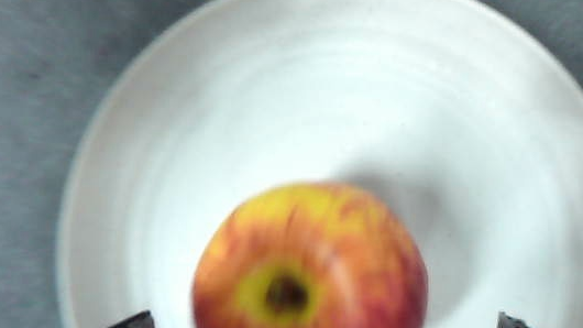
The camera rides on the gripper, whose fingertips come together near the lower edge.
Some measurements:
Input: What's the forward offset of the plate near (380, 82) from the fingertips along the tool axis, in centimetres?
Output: 8 cm or so.
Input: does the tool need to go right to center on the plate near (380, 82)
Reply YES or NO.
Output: YES
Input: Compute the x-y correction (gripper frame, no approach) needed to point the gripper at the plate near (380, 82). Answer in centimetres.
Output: You'd move 2 cm right and 6 cm up.
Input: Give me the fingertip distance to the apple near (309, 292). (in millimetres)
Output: Something like 12 mm.
